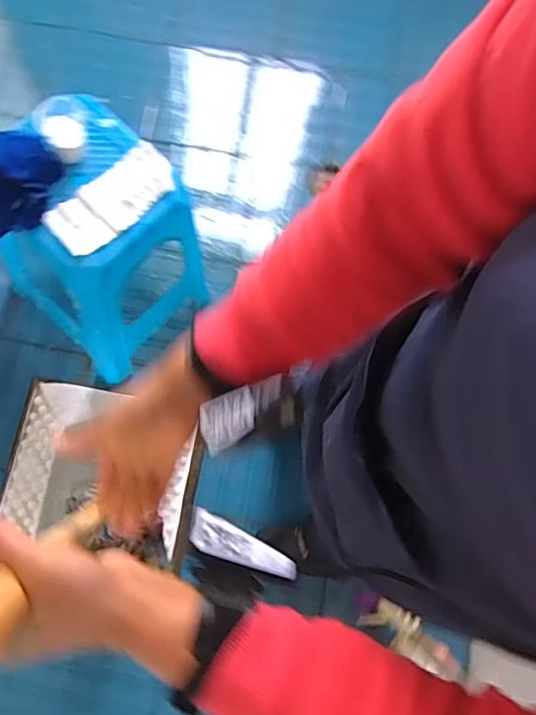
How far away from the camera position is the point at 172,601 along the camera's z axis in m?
0.289

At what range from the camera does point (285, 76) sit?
150.0 centimetres

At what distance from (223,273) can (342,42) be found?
0.703m

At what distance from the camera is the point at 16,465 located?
111.8 cm

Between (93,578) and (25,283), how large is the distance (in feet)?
3.126

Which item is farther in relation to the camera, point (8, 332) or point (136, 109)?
point (136, 109)

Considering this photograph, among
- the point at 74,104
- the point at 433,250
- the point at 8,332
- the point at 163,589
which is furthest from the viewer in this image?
the point at 8,332

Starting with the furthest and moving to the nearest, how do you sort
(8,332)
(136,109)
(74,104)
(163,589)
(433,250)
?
(136,109) > (8,332) > (74,104) > (433,250) > (163,589)

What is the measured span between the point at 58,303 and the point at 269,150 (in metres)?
0.707

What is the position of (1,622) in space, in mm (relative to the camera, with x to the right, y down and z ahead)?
(-129, 128, 235)

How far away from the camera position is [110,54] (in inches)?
56.54

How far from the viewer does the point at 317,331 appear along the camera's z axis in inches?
14.69

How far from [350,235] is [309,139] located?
3.982 ft

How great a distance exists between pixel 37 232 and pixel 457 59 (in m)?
0.710

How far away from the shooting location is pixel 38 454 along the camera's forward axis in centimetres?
112.9

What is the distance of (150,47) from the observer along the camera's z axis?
1.457 metres

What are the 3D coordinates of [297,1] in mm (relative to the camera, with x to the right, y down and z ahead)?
(56, -955, 1561)

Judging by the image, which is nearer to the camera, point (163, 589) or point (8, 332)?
point (163, 589)

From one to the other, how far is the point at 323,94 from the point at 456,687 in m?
1.464

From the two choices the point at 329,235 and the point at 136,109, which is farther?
the point at 136,109

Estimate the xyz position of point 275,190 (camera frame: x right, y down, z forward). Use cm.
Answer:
(0.0, -43.5, 148.5)

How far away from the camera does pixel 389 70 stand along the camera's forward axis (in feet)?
4.966

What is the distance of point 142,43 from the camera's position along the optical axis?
1460 mm
